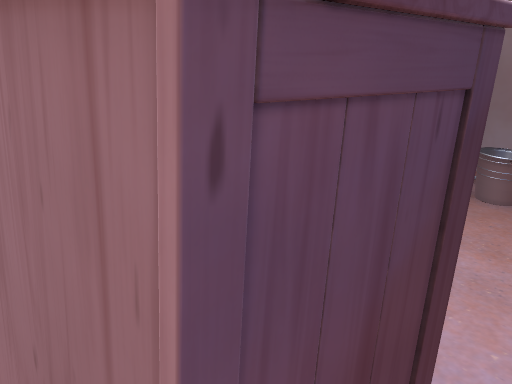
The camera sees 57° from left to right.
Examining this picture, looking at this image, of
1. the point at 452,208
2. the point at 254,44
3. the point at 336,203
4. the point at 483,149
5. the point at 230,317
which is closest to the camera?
the point at 254,44

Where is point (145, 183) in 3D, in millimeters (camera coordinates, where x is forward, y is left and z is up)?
(241, 57, 4)

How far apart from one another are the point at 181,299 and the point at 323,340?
0.16 metres

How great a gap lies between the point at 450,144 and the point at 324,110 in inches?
7.19

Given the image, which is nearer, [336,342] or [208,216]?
[208,216]

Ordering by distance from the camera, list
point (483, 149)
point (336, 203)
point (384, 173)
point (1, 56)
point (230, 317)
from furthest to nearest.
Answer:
point (483, 149) > point (1, 56) > point (384, 173) > point (336, 203) > point (230, 317)

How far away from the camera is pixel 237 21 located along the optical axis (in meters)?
0.21

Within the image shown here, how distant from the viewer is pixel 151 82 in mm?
220

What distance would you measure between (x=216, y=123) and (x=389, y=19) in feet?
0.47

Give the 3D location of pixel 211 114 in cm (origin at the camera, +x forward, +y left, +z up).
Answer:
(21.2, 2.0, 3.5)

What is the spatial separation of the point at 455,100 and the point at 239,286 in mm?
255

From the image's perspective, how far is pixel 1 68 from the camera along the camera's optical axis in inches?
15.25

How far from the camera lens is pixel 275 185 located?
0.867 feet

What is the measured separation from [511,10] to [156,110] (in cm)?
32.4

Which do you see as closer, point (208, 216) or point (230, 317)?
point (208, 216)

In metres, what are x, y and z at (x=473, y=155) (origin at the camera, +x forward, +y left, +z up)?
(0.431, -0.201, 0.034)

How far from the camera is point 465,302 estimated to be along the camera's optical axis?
148.4 cm

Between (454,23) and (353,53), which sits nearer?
(353,53)

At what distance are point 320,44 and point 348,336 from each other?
233 mm

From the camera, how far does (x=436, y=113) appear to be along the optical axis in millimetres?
373

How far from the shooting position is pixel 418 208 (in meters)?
0.40

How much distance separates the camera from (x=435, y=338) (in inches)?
19.40

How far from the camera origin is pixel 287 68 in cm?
23.8
